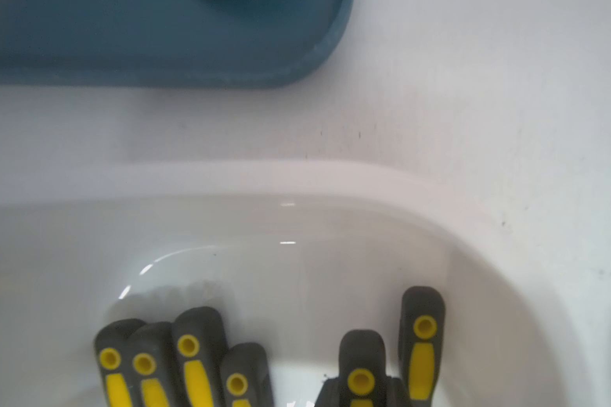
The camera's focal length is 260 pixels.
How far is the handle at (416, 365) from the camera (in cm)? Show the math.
Physical size: about 1.5 cm
Opposite edges: (399, 364), (439, 367)
Size in the image = sqrt((439 - 399)^2 + (367 - 364)^2) = 40 px
Distance = focal length * physical size / size in the image = 260 * 1.5 / 40 = 9.8 cm
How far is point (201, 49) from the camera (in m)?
0.10
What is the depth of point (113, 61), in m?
0.11
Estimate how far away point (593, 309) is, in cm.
11.1
